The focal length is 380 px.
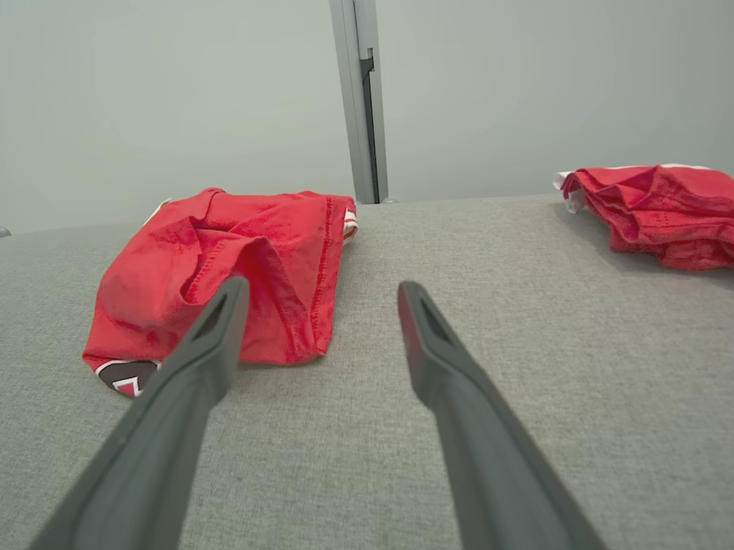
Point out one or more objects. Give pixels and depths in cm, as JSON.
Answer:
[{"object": "garment", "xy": [221, 266], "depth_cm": 17.1}]

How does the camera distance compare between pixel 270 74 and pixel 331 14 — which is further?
pixel 270 74

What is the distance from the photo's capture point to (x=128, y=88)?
651 millimetres

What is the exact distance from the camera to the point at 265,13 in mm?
567

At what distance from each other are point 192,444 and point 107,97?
2.775 feet

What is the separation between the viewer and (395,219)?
1.279 feet

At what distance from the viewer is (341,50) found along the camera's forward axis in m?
0.592

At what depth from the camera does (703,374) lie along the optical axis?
206mm

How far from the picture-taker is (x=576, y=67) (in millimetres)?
576

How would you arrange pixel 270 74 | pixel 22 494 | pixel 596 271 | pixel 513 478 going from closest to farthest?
pixel 513 478 < pixel 22 494 < pixel 596 271 < pixel 270 74

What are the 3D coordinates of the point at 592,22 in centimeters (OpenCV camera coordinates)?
(31.3, -35.2, 54.2)

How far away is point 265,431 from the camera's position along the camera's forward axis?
0.195 meters

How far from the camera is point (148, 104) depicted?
2.178 ft

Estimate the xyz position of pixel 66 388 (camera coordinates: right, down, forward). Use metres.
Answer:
(-0.198, 0.075, 0.227)

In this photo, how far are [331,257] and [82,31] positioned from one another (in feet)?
2.391

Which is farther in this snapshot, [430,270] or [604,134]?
[604,134]

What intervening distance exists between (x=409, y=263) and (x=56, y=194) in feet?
3.053

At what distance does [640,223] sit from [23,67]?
1001 mm
